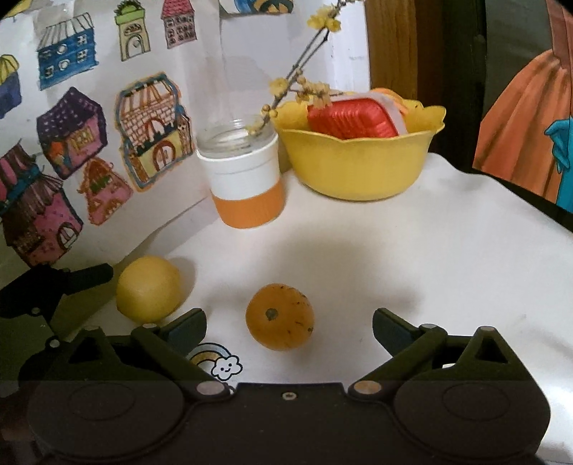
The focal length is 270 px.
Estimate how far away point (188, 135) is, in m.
0.248
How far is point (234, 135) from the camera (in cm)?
24.5
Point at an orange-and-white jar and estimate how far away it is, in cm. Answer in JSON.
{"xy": [239, 162], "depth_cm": 23.2}
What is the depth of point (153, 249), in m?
0.267
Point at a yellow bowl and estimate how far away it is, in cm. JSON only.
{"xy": [355, 168], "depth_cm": 24.6}
